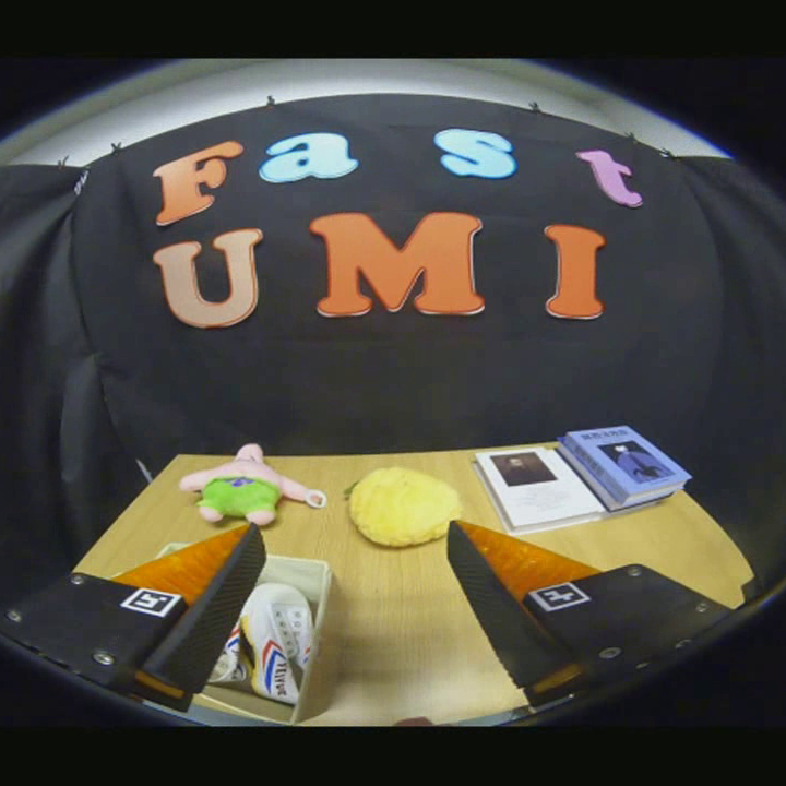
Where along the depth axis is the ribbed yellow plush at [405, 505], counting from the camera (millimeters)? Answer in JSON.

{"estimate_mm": 493}

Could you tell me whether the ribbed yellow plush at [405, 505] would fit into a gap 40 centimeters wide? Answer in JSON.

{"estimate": true}

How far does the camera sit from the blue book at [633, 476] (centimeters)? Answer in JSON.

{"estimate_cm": 51.7}

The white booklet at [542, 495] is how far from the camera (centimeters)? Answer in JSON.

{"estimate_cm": 58.2}

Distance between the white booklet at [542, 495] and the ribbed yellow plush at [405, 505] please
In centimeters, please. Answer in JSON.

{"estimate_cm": 28.6}

